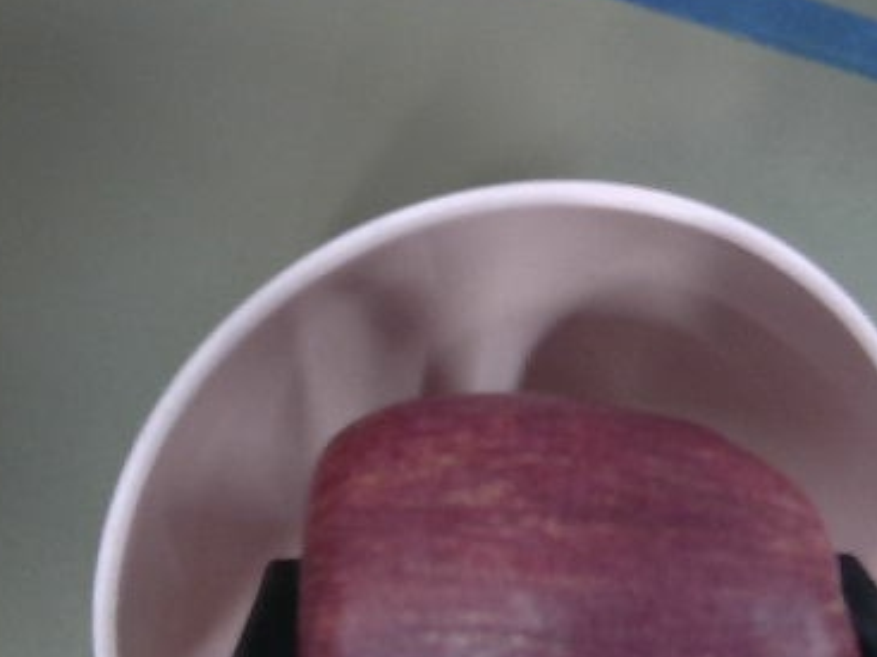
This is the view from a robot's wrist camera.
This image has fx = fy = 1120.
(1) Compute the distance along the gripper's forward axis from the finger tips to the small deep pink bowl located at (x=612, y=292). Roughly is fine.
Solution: 5 cm
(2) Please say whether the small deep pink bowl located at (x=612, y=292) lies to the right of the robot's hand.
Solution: Yes
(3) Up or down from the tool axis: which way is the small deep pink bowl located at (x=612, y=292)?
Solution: Up
